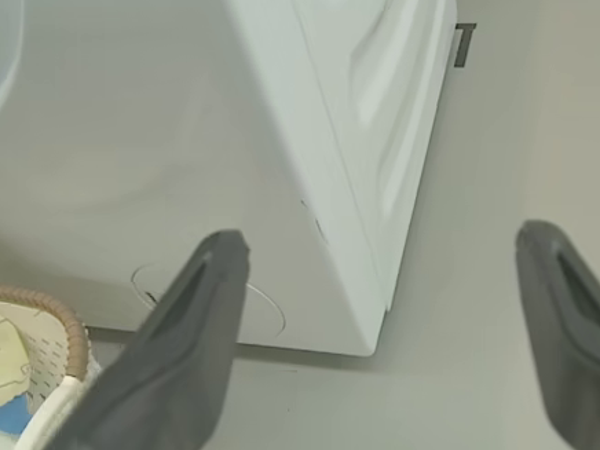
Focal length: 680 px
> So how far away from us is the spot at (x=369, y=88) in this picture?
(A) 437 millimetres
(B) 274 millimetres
A
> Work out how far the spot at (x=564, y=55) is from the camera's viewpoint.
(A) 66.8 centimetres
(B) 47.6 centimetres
A
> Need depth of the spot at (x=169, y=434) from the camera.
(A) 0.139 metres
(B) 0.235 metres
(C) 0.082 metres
C
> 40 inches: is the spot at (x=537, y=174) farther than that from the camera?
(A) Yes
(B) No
B
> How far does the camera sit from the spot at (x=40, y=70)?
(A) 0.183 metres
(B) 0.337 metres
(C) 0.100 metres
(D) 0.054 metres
B
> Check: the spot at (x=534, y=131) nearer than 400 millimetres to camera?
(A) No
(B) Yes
A
